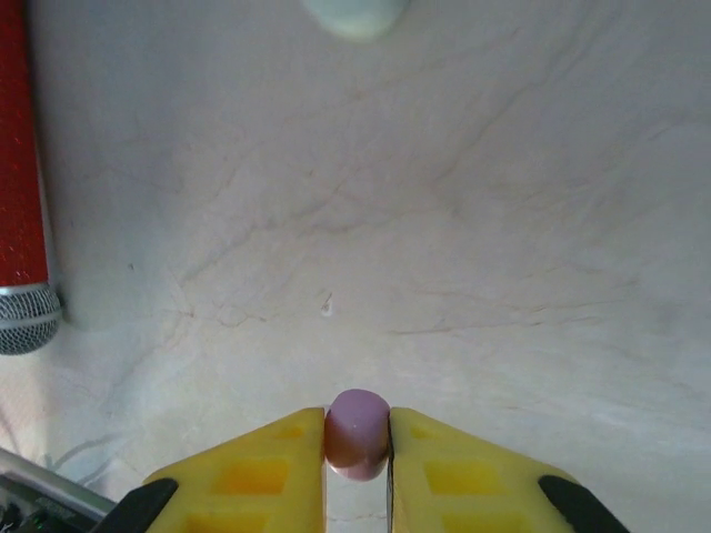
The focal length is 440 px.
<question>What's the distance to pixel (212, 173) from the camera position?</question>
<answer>21.8 cm.</answer>
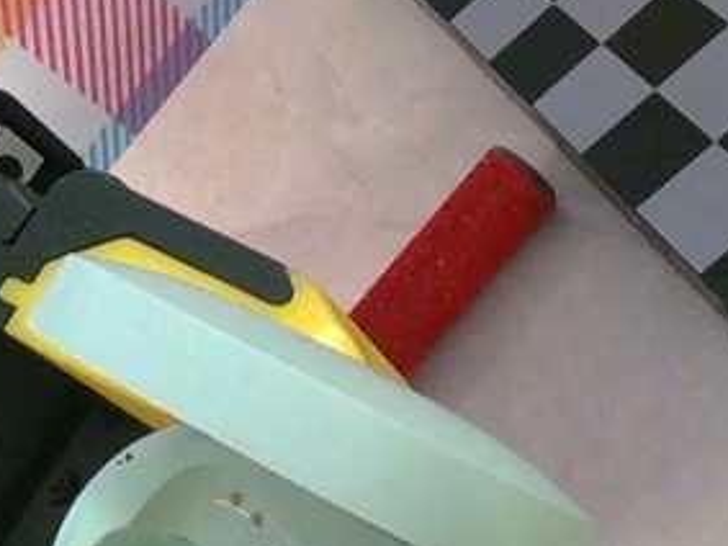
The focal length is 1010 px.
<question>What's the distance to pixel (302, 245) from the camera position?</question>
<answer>54.1 cm.</answer>
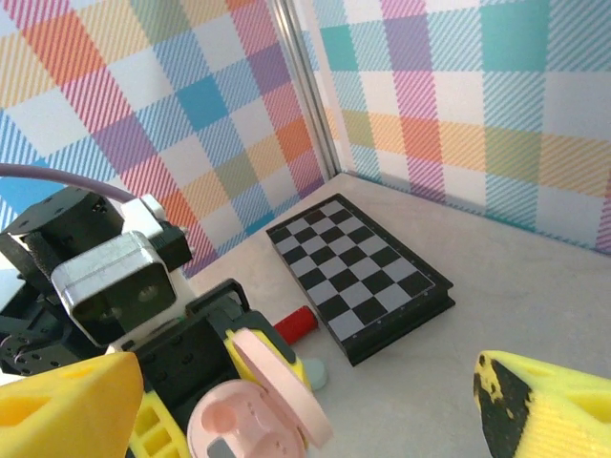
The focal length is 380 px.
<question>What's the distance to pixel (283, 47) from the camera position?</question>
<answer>83.1 cm.</answer>
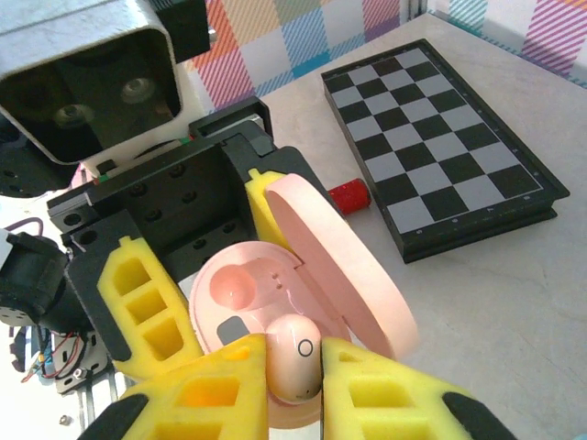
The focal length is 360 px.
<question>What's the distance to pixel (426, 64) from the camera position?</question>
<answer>55.0 cm.</answer>
